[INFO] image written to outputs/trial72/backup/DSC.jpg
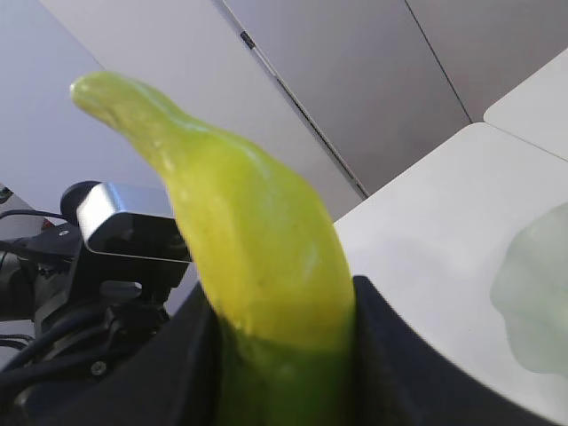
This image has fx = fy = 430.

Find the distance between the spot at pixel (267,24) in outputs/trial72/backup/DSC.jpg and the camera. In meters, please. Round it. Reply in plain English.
1.16 metres, roughly.
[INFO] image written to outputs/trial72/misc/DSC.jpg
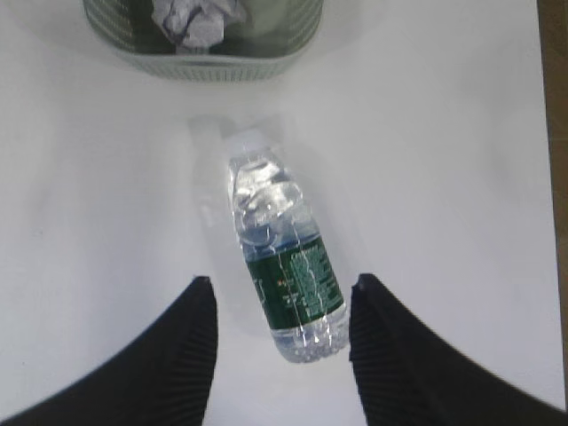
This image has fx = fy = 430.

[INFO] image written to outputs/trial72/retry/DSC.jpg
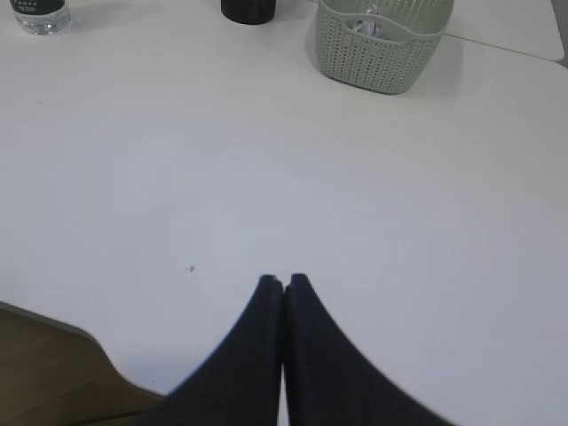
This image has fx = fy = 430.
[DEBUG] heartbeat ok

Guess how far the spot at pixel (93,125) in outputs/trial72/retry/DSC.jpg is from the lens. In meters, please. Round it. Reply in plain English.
Approximately 0.45 metres.
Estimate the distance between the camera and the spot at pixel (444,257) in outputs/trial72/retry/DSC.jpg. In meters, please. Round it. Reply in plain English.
Approximately 0.40 metres.
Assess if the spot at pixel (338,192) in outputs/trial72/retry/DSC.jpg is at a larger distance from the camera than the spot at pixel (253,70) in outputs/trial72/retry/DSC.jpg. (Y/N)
N.
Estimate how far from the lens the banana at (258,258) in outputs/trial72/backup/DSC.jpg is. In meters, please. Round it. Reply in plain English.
It's roughly 0.09 metres from the lens.
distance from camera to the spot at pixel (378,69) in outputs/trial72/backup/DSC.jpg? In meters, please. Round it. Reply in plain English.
1.28 metres or so.
